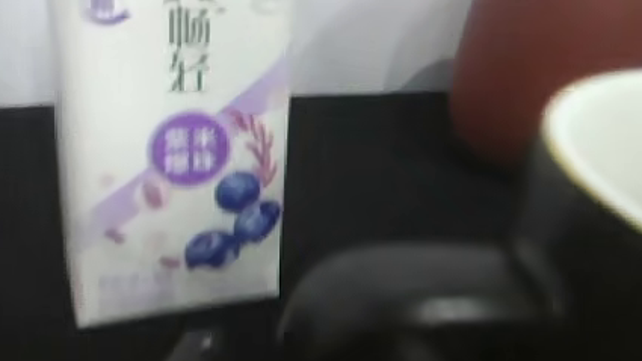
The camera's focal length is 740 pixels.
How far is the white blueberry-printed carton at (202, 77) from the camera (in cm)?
17.2
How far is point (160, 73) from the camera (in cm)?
16.5
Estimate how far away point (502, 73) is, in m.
0.272
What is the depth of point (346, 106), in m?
0.335
